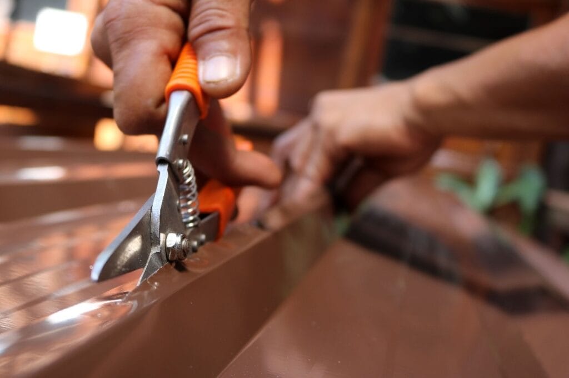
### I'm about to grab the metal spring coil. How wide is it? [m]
0.008 metres

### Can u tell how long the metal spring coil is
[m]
0.032 metres

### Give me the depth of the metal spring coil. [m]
0.369 metres

